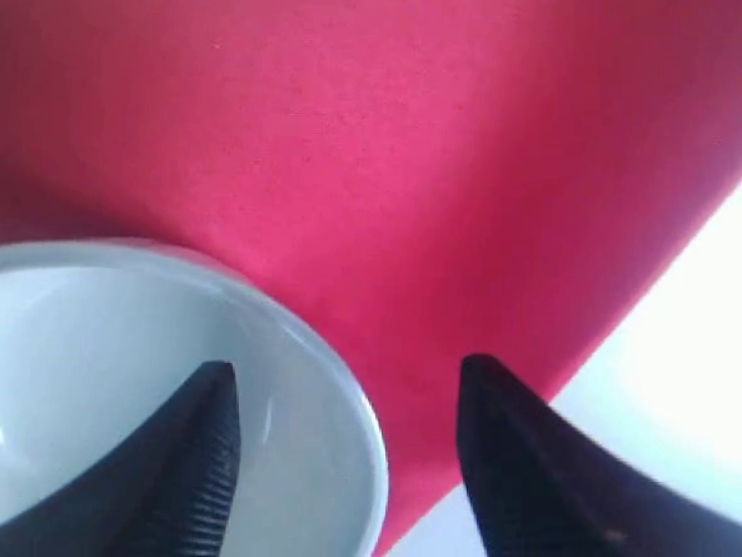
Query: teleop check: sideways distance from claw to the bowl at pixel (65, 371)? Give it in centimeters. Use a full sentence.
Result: With respect to the gripper tips, the lateral displacement of the bowl at pixel (65, 371) is 7.6 cm to the left.
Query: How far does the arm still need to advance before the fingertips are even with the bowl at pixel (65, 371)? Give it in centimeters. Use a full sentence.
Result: Along the gripper's pointing direction, the bowl at pixel (65, 371) lies ahead of the fingertips by 4.7 cm.
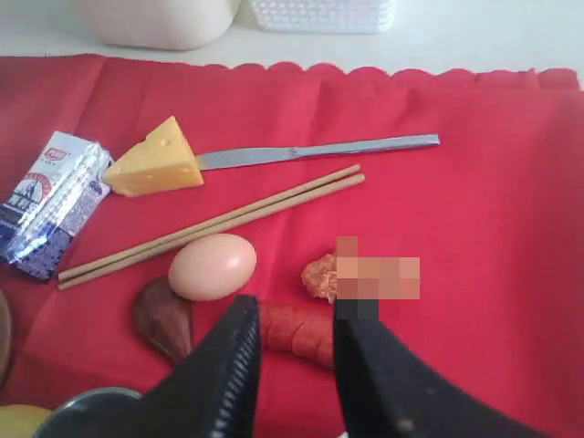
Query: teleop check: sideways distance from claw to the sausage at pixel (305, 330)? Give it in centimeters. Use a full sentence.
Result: With respect to the gripper tips, the lateral displacement of the sausage at pixel (305, 330) is 0.8 cm to the right.
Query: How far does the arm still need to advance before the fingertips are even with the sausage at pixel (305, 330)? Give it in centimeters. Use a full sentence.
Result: Along the gripper's pointing direction, the sausage at pixel (305, 330) lies ahead of the fingertips by 12.3 cm.
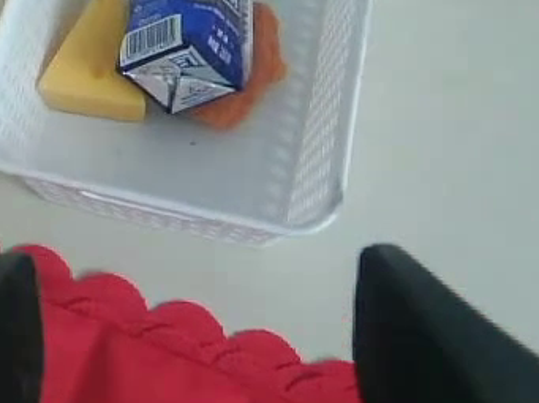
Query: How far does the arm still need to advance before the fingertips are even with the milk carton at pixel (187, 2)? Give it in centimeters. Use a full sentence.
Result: Along the gripper's pointing direction, the milk carton at pixel (187, 2) lies ahead of the fingertips by 23.4 cm.
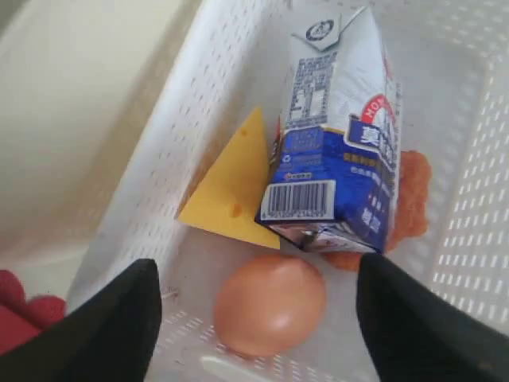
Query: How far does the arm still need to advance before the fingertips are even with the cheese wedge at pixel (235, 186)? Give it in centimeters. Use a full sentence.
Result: Along the gripper's pointing direction, the cheese wedge at pixel (235, 186) lies ahead of the fingertips by 7.3 cm.
